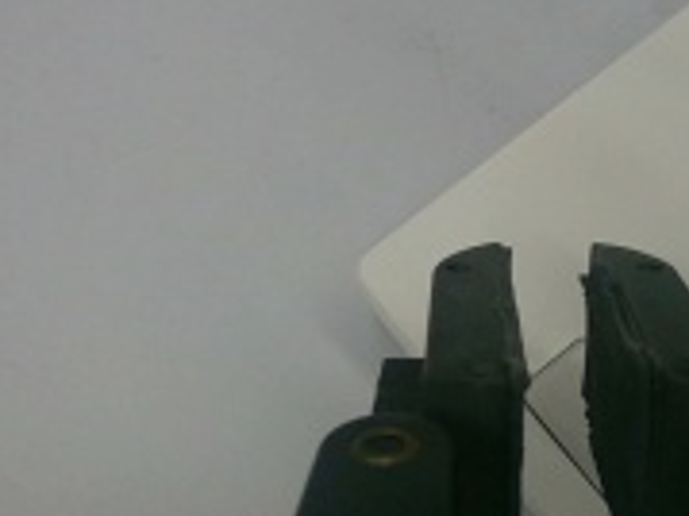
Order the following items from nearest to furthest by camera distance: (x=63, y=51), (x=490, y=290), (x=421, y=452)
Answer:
(x=421, y=452) < (x=490, y=290) < (x=63, y=51)

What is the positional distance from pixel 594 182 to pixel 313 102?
2.77 inches

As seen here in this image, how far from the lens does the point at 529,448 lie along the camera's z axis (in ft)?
0.39

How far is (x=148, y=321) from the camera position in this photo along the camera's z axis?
172 millimetres

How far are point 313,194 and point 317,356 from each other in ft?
0.11

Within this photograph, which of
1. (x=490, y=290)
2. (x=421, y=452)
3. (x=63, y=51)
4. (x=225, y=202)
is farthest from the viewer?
(x=63, y=51)

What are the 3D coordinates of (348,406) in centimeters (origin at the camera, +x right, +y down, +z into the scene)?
(0.1, 2.7, 15.6)

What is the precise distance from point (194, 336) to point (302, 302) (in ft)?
0.07

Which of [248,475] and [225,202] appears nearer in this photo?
[248,475]

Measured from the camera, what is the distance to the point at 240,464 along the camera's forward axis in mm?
158

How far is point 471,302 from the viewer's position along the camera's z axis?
0.09 m

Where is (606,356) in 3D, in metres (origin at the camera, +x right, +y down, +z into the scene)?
(0.029, 0.011, 0.089)

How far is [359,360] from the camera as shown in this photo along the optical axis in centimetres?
15.8

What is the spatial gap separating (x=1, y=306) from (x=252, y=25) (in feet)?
0.26

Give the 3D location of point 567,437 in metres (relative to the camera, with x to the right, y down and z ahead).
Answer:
(0.033, 0.026, 0.119)

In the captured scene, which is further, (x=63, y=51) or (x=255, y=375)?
(x=63, y=51)

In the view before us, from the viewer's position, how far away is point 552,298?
0.13 m

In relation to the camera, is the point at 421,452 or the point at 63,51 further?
the point at 63,51

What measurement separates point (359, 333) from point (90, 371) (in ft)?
0.18

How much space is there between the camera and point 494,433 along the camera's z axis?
0.07m

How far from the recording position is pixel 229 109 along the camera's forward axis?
7.24 inches

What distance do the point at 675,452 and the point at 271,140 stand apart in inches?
4.84

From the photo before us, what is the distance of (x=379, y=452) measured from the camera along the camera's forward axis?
73 millimetres
